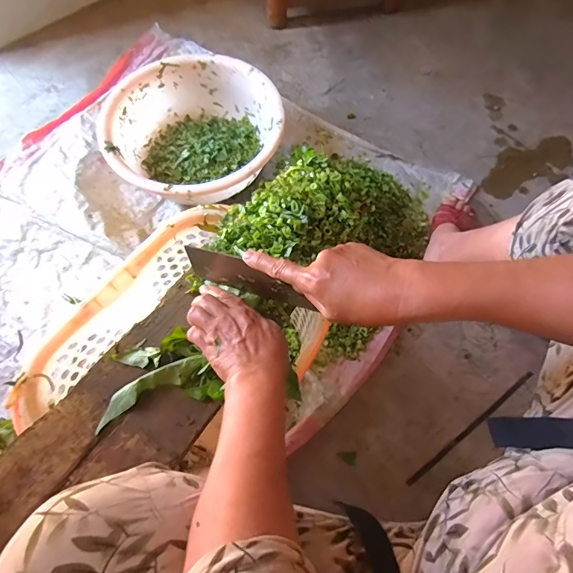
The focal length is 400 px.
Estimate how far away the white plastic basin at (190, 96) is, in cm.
86.0
